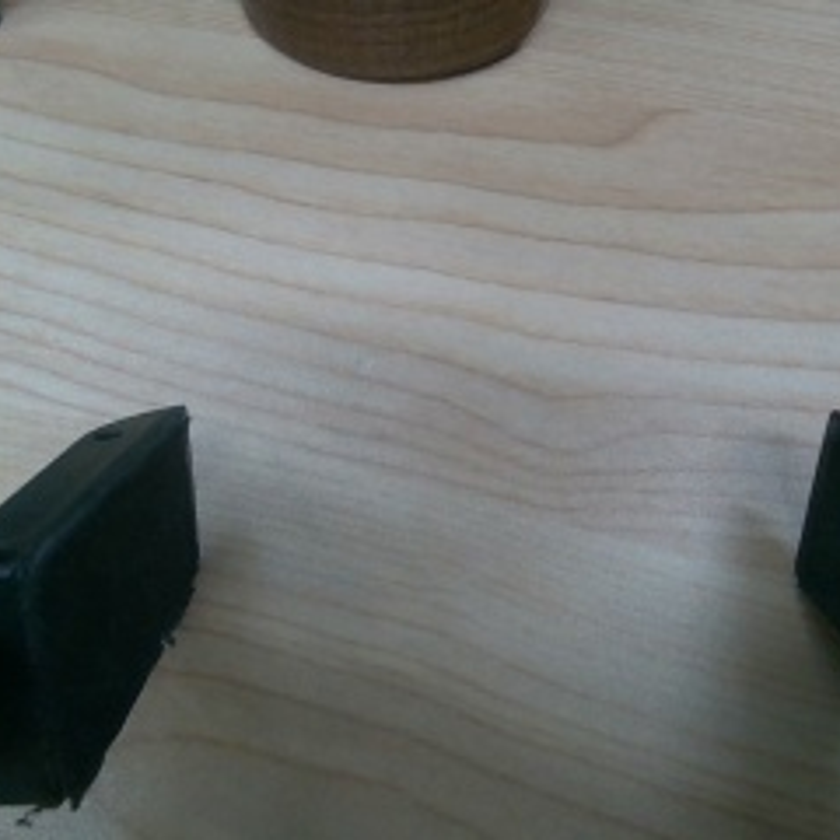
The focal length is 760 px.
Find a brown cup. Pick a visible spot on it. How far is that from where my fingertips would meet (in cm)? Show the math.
Where the fingertips would meet: at (482, 463), depth: about 11.2 cm
Brown cup: at (365, 40), depth: about 13.7 cm
Ahead = object depth - fingertip depth = 13.7 - 11.2 = 2.5 cm
Right of the fingertips: about -1.9 cm
Down from the fingertips: about -7.5 cm
Straight-line distance = sqrt(ahead^2 + right^2 + down^2) = sqrt(2.5^2 + (-1.9)^2 + (-7.5)^2) = 8.1 cm
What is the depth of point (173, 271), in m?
0.125
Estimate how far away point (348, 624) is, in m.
0.098
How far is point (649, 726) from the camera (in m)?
0.092
